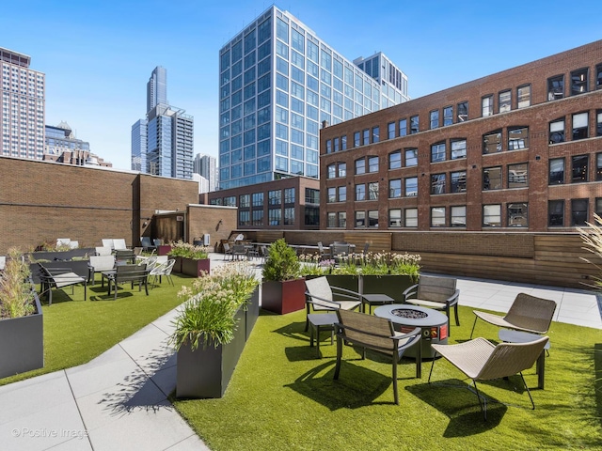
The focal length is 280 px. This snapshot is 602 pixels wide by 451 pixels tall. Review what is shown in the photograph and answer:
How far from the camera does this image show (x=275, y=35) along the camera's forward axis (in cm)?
5350

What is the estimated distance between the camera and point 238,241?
21922 millimetres

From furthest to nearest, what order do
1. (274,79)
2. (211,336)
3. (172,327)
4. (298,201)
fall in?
(274,79) > (298,201) > (172,327) > (211,336)

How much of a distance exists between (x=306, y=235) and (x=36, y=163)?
19459 millimetres

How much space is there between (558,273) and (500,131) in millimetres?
18168

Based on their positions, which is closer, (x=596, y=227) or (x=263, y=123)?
(x=596, y=227)

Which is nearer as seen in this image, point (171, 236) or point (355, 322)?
point (355, 322)

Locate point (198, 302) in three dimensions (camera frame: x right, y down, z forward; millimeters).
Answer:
(-1329, 989, 3609)

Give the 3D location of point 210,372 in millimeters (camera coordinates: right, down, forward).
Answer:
(-1023, 1660, 3154)

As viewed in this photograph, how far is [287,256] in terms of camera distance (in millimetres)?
6586

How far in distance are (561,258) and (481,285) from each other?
2.72 m

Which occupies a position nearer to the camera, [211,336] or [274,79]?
[211,336]

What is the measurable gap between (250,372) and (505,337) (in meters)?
3.50

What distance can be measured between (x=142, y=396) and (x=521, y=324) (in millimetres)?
5568

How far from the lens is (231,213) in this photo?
23562 millimetres

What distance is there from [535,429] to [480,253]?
10362 millimetres

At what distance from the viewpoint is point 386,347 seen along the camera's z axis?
3.25 metres

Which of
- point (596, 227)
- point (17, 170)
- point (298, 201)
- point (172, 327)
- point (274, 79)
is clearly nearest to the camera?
point (596, 227)

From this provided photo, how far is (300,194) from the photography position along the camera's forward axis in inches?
1679

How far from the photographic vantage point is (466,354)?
330 centimetres

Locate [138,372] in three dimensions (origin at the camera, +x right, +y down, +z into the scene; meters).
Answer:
(-2.19, 1.99, 3.78)

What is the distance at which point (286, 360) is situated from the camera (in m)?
4.14

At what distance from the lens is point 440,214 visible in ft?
86.9
